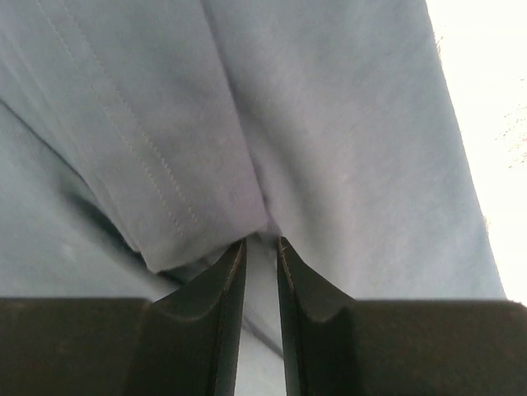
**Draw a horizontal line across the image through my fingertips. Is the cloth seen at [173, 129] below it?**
No.

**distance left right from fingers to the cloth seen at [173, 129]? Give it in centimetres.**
3.3 cm left.

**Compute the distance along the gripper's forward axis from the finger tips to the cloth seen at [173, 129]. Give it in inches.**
0.7 in.

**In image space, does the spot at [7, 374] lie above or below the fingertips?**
Below.

